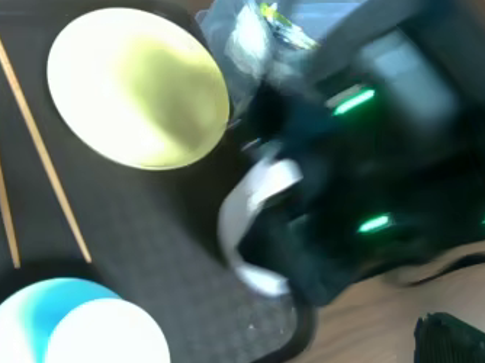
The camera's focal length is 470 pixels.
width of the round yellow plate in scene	7 inches.
